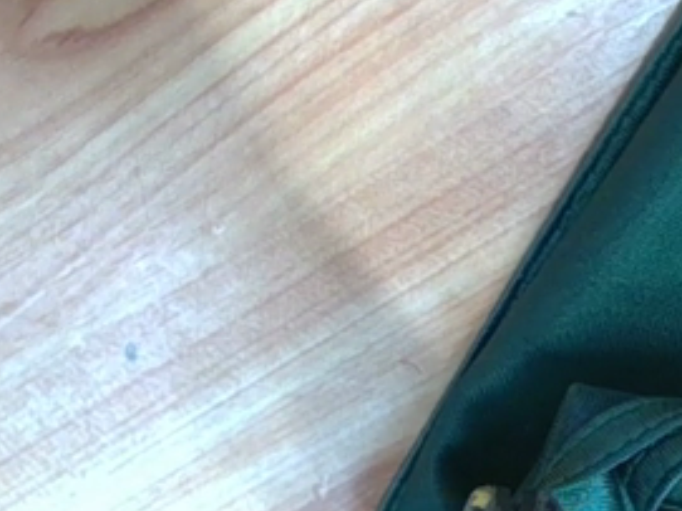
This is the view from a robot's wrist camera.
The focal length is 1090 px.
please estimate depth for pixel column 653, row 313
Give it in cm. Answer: 17.3 centimeters
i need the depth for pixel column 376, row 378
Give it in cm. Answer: 18.0 centimeters
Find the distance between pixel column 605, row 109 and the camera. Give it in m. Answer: 0.164 meters
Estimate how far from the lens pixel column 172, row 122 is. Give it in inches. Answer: 6.5 inches
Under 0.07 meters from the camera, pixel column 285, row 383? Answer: nope
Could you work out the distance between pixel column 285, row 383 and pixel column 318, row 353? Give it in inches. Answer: 0.3 inches
